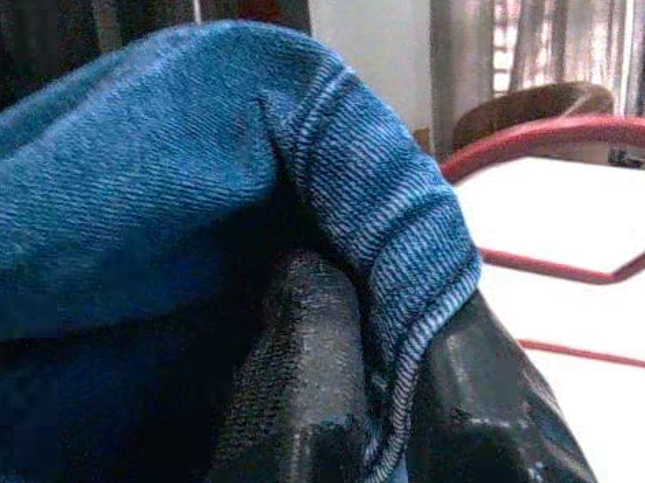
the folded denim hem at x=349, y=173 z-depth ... 3.0 inches.
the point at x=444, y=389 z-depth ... 2.4 inches.
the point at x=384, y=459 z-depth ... 2.9 inches.
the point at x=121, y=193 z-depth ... 2.8 inches.
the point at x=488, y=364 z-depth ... 2.5 inches.
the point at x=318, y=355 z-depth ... 2.5 inches.
